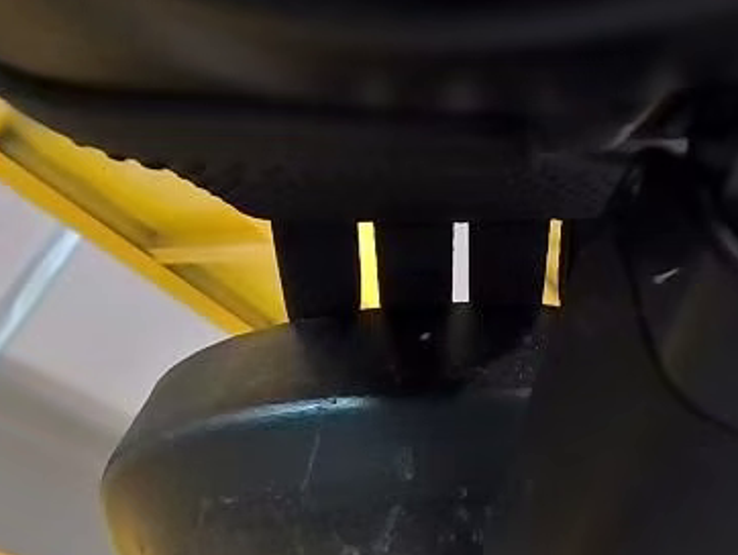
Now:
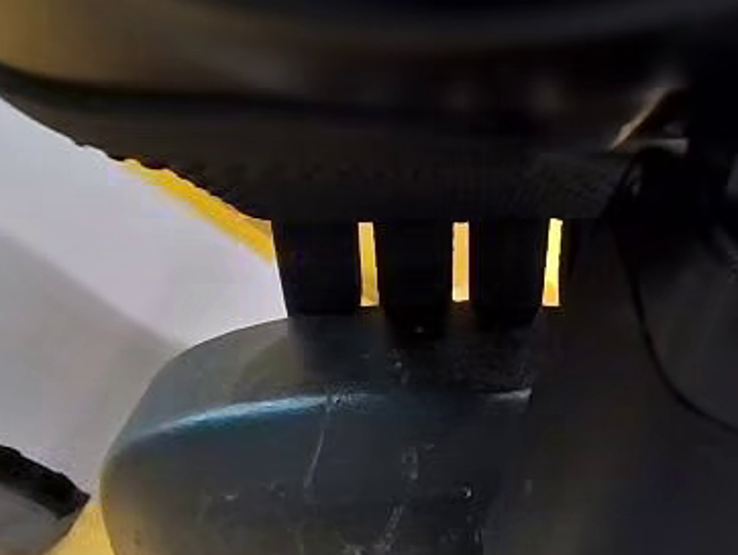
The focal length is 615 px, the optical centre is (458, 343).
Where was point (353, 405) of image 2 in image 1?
moved
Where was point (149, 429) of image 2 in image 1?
moved
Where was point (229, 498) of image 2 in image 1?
moved
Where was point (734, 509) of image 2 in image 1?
on the gripper
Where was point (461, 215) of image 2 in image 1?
on the gripper
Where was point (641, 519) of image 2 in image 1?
on the gripper
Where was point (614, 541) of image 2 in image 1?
on the gripper
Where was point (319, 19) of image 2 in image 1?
on the gripper
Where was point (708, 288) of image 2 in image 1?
on the gripper
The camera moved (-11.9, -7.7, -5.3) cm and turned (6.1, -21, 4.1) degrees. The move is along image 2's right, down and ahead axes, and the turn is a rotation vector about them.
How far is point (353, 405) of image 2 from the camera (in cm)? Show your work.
Same point in image 1: it moved, so can't triangulate
Estimated depth ≈ 9.0 cm
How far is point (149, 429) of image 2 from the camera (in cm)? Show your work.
Same point in image 1: it moved, so can't triangulate
Estimated depth ≈ 9.2 cm
